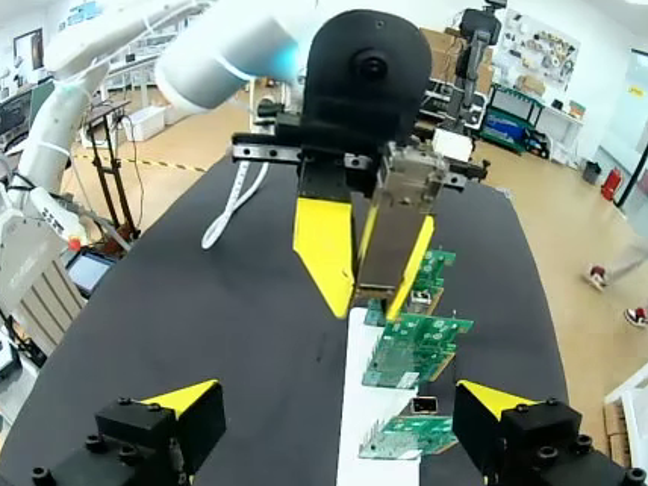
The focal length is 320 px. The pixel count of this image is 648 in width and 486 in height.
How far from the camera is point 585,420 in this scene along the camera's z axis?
36.54 inches

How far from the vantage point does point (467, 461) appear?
252 millimetres

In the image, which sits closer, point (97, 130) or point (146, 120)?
point (146, 120)

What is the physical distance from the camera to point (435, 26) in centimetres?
330.9

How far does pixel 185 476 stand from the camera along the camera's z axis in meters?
0.066

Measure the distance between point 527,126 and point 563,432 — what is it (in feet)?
14.581

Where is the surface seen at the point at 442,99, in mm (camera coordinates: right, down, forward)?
(1343, -1720, 3301)

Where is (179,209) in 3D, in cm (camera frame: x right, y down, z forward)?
(-25.8, -6.3, 53.0)

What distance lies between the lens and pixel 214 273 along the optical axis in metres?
0.426

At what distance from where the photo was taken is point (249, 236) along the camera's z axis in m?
0.489

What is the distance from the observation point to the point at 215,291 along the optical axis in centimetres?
40.3

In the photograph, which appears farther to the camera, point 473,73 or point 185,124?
point 185,124

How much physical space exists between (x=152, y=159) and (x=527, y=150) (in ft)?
14.078

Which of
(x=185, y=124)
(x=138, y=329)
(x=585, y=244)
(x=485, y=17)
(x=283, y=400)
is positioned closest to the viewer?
(x=283, y=400)

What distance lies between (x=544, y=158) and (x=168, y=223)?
14.977ft

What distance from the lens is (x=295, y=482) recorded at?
23.4 cm

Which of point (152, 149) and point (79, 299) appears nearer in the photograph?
point (79, 299)

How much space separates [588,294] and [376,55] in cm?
227.0

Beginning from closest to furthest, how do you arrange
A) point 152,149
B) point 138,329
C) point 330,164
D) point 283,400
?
point 330,164, point 283,400, point 138,329, point 152,149

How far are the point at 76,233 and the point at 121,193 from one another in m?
1.074

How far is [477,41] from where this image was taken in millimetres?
1890

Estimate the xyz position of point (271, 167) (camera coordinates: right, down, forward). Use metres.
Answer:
(-0.112, -0.162, 0.666)

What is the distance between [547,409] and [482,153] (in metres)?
3.584
